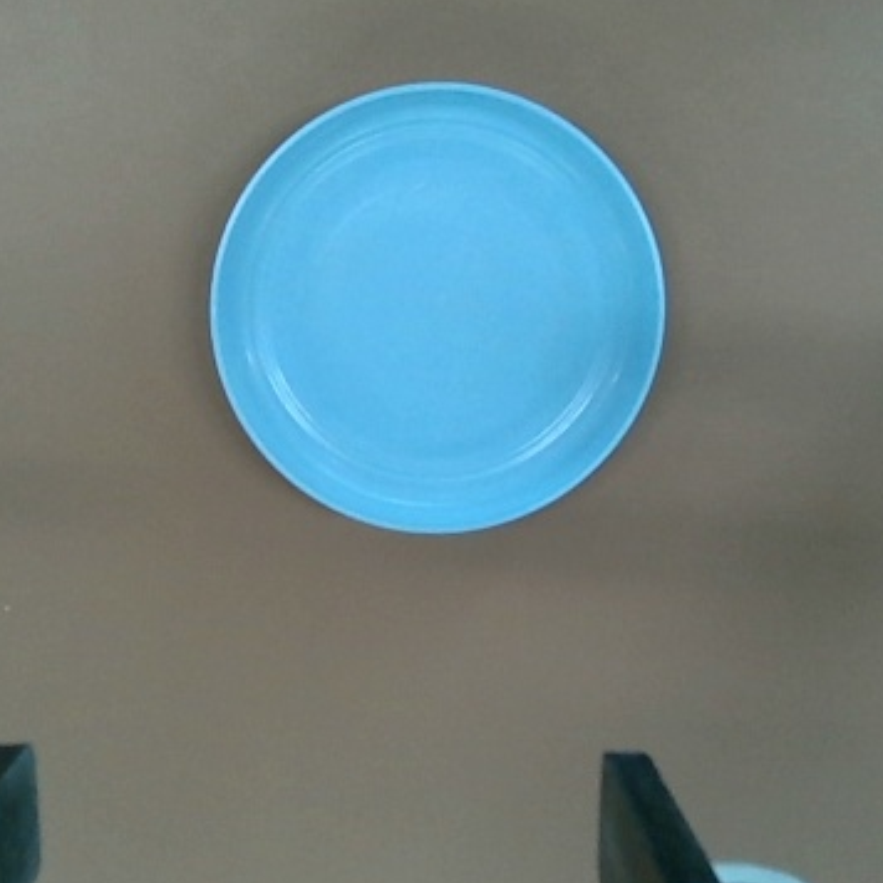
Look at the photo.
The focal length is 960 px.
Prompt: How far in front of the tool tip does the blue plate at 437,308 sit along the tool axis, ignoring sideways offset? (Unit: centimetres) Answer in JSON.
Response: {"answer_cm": 28.7}

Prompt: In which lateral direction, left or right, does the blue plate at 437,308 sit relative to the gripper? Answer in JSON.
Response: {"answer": "right"}

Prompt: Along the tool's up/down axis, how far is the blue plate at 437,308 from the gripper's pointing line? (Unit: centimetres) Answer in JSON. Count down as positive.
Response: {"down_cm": -8.0}

